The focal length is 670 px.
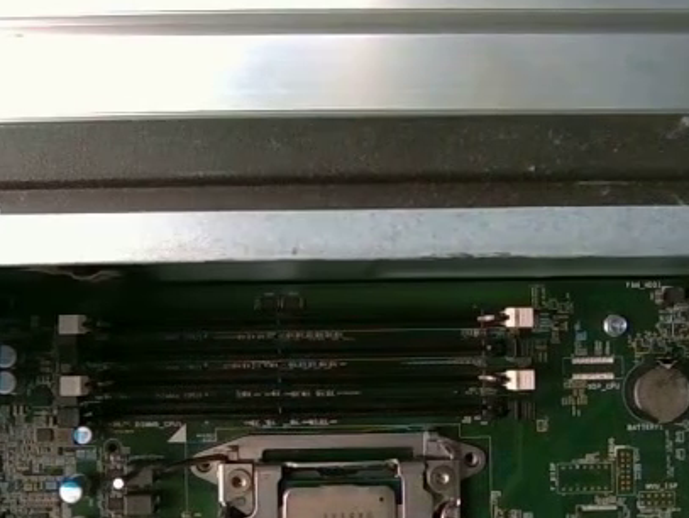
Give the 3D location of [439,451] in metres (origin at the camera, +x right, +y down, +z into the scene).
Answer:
(0.033, 0.067, 0.231)

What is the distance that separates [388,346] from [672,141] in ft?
0.50

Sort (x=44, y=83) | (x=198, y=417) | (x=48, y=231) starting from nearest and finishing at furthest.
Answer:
(x=48, y=231), (x=198, y=417), (x=44, y=83)

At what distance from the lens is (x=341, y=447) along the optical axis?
0.752 feet

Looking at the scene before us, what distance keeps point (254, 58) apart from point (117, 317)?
0.374ft

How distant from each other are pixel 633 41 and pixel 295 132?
0.763ft

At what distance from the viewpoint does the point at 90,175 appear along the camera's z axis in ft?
0.28

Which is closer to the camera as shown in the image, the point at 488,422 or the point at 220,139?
the point at 220,139

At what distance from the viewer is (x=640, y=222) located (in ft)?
0.30

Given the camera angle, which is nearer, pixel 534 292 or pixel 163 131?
pixel 163 131

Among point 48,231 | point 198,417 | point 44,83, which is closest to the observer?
point 48,231

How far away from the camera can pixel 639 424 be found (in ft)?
0.79

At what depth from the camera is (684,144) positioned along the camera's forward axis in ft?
0.30

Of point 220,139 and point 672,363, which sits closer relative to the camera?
point 220,139

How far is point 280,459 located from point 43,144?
165 mm

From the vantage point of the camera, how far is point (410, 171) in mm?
89

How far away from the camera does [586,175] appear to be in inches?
3.60

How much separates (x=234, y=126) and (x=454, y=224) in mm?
31

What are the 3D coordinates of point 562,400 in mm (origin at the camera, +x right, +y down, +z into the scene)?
(77, 50, 239)

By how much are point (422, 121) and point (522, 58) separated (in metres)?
0.20

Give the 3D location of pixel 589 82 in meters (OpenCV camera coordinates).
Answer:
(0.095, -0.068, 0.274)

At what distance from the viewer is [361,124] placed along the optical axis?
0.293 feet

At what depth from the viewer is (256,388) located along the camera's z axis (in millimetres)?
230
